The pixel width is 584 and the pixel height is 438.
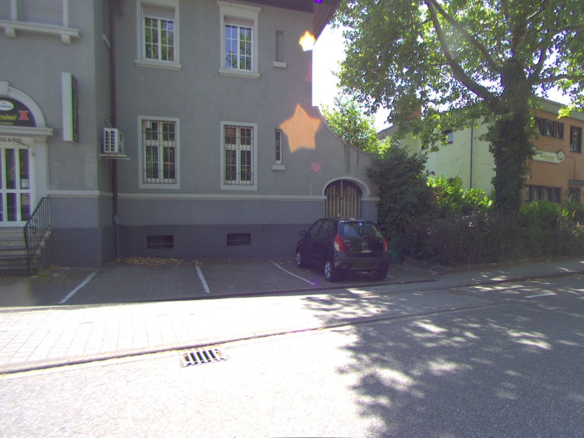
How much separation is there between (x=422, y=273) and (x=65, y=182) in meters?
9.76

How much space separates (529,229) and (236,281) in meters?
10.5

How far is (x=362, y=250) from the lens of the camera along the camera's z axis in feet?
28.2

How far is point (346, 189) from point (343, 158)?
4.29 feet

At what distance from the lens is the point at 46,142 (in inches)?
381

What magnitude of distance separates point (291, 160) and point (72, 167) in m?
6.47

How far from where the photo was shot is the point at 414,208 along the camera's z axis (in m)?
13.4

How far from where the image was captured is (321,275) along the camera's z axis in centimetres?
922

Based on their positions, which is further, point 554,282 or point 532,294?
point 554,282

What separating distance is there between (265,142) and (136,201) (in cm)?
454

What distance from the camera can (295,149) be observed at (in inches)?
503

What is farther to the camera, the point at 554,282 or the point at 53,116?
the point at 53,116

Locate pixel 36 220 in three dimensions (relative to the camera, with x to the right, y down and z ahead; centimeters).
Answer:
(-656, 3, 969)

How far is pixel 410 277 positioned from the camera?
912 cm

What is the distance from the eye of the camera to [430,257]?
34.8 feet

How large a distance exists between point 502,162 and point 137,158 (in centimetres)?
1233

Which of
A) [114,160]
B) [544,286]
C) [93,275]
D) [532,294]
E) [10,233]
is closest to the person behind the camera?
[532,294]

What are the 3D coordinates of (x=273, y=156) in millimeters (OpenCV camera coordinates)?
(-652, -2133, 12753)

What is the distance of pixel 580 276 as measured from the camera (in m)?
9.37

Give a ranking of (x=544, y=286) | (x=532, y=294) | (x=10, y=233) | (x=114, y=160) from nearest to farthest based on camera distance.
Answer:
(x=532, y=294)
(x=544, y=286)
(x=10, y=233)
(x=114, y=160)

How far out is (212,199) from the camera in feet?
39.9

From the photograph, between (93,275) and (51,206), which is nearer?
(93,275)

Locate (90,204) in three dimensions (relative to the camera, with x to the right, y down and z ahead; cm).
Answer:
(-537, -36, 996)
